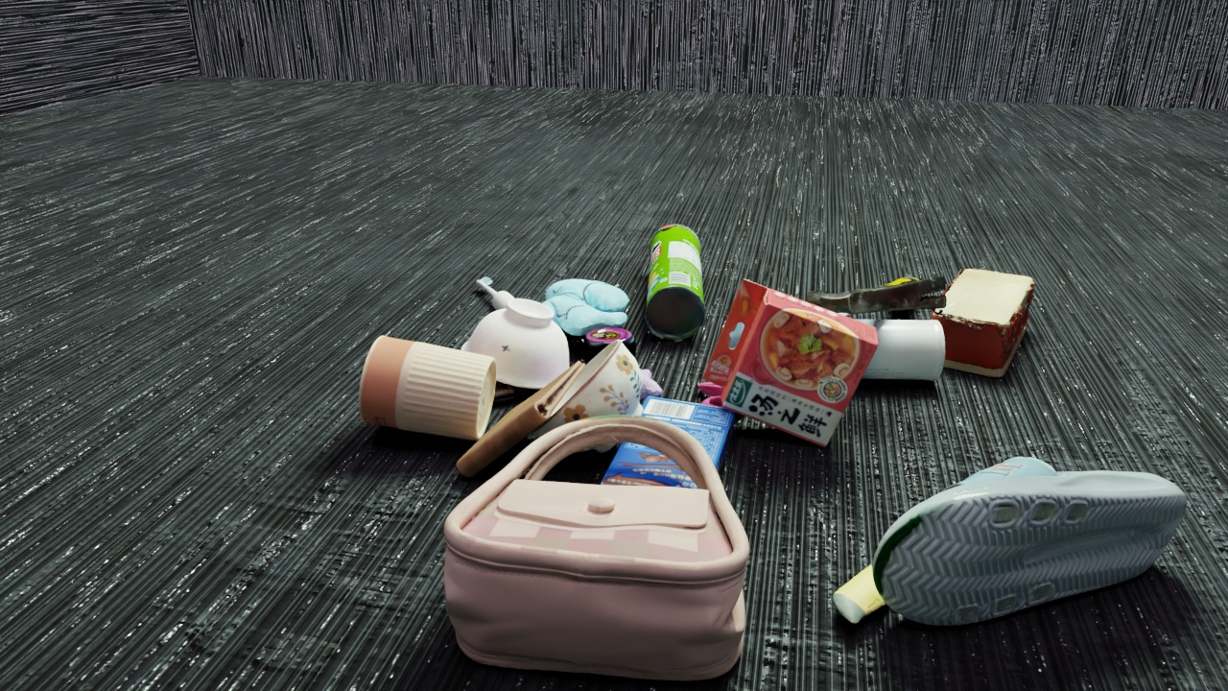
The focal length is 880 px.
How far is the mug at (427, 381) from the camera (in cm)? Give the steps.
Edges: (361, 377), (494, 400)
Physical size across the view ~ 12.5 cm
Size in the image = sqrt((494 - 361)**2 + (400 - 377)**2) = 135 px
Depth = focal length * physical size / size in the image = 880 * 12.5 / 135 = 81.5 cm
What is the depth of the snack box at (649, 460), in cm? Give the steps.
Edges: (602, 482), (733, 414)
Physical size across the view ~ 12.8 cm
Size in the image = sqrt((733 - 602)**2 + (482 - 414)**2) = 148 px
Depth = focal length * physical size / size in the image = 880 * 12.8 / 148 = 76.1 cm
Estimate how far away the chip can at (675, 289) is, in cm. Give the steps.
Edges: (675, 224), (675, 340)
Physical size across the view ~ 14.5 cm
Size in the image = 340 - 224 = 116 px
Depth = focal length * physical size / size in the image = 880 * 14.5 / 116 = 110.0 cm
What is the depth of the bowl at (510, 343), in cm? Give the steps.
Edges: (486, 314), (557, 376)
Physical size across the view ~ 9.8 cm
Size in the image = sqrt((557 - 486)**2 + (376 - 314)**2) = 94 px
Depth = focal length * physical size / size in the image = 880 * 9.8 / 94 = 91.7 cm
